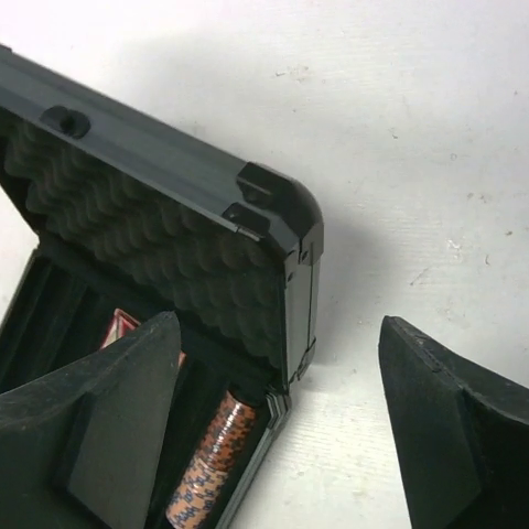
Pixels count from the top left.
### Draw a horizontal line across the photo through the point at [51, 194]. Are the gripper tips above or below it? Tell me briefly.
The gripper tips appear below the point at [51, 194] in the photo.

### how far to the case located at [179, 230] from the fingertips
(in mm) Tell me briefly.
About 187 mm from the case located at [179, 230].

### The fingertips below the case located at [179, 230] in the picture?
Yes.

